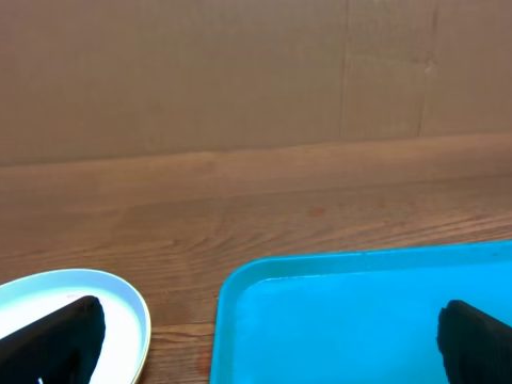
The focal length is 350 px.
I need to line up with the light blue plate near (16, 310). How far sideways?
Answer: Left: 221 mm
What forward distance along the gripper's pointing direction separates the fingertips from the light blue plate near (16, 310)?
Answer: 150 mm
